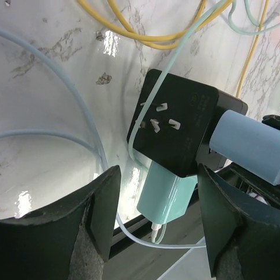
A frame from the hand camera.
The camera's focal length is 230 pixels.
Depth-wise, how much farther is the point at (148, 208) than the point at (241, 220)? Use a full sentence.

The camera's distance to the point at (148, 208) is greater than its distance to the point at (241, 220) by 10.5 cm.

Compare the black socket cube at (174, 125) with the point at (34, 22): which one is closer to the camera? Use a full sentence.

Checking the black socket cube at (174, 125) against the point at (34, 22), the one with less depth is the point at (34, 22).

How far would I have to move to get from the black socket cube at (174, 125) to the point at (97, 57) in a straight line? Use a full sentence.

Measured in 3D, the distance from the black socket cube at (174, 125) to the point at (97, 57) is 6.2 cm.

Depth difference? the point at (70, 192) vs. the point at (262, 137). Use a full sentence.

The additional distance from the camera to the point at (70, 192), beyond the point at (262, 137), is 4.5 cm.

